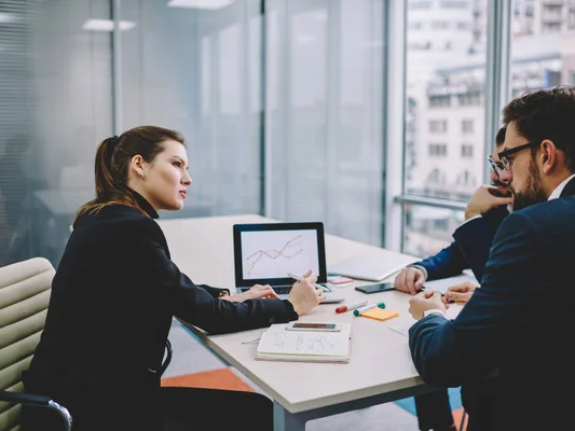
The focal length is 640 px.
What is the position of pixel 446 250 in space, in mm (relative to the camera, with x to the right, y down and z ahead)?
(628, 139, 2529)

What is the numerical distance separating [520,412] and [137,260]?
0.97 m

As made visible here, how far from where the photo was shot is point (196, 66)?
4.72m

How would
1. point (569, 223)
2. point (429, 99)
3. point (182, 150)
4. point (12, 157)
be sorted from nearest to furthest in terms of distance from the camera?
point (569, 223) → point (182, 150) → point (12, 157) → point (429, 99)

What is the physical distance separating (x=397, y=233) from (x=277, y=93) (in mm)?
1662

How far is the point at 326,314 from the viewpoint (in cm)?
201

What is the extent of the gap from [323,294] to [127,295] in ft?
2.23

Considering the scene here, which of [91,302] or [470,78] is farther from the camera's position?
[470,78]

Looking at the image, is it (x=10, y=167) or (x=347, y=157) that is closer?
(x=10, y=167)

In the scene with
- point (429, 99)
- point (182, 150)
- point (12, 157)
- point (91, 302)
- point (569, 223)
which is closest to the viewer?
point (569, 223)

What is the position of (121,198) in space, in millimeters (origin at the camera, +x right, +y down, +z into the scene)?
(-462, -47, 1793)

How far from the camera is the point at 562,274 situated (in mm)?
1236

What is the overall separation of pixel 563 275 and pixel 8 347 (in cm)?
145

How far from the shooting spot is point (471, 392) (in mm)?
1650

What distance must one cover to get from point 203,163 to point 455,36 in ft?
6.99

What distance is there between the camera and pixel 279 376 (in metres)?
1.49

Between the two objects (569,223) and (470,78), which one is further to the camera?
(470,78)

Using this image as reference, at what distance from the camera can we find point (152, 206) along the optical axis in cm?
187

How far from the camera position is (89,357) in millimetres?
1609

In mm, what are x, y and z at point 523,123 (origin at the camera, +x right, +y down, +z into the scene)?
(537, -210, 1449)

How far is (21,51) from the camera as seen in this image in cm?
415

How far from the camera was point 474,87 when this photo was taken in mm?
4650

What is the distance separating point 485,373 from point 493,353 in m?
0.08
